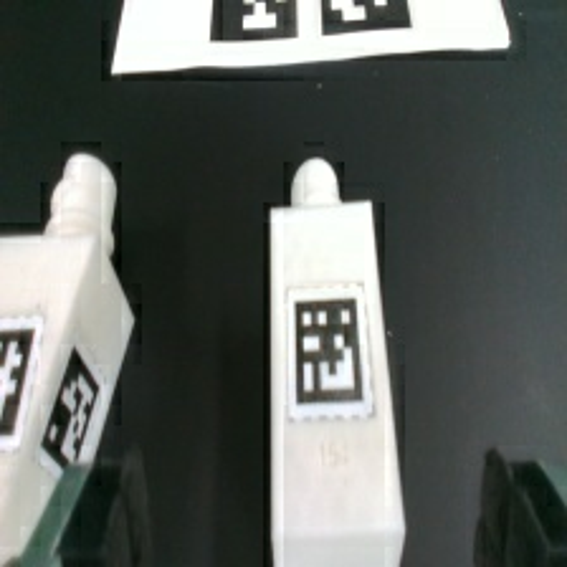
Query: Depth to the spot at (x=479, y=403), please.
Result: 0.152 m.
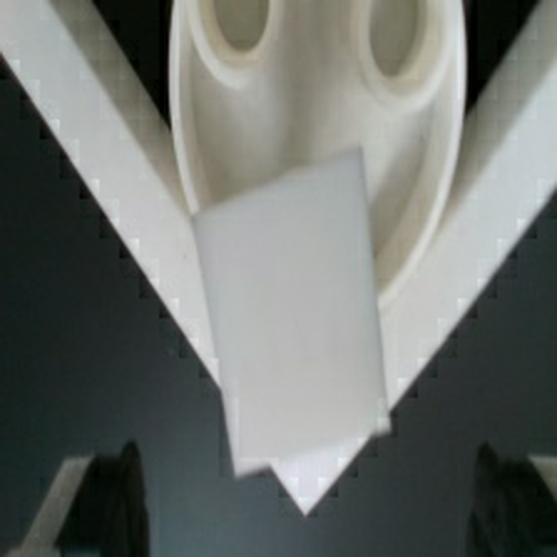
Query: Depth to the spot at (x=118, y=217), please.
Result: 0.145 m.
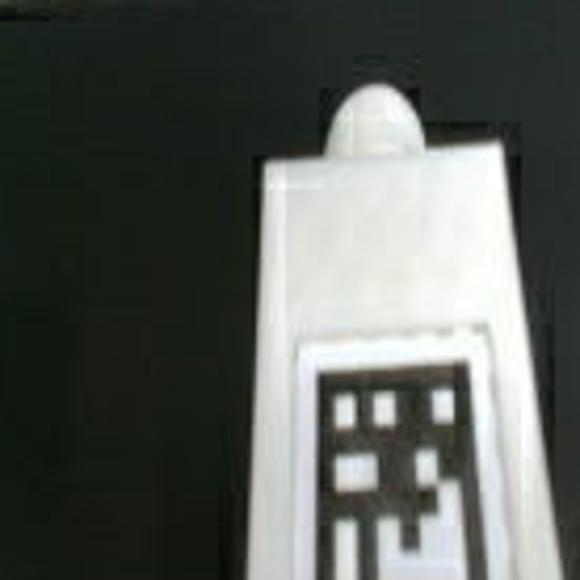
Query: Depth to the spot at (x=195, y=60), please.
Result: 0.167 m.
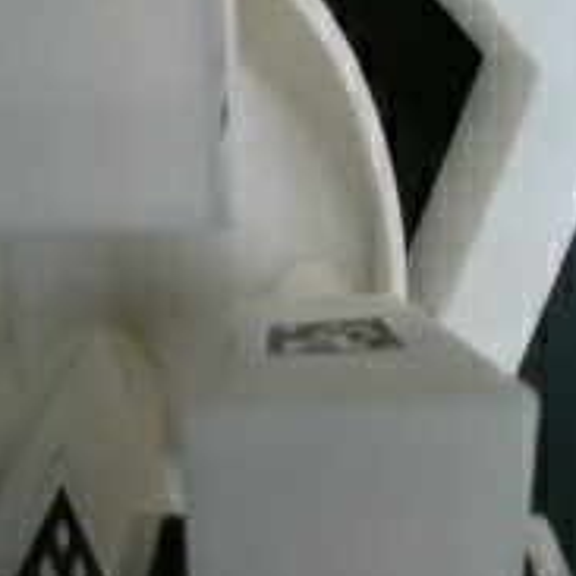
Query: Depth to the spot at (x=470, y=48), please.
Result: 0.134 m.
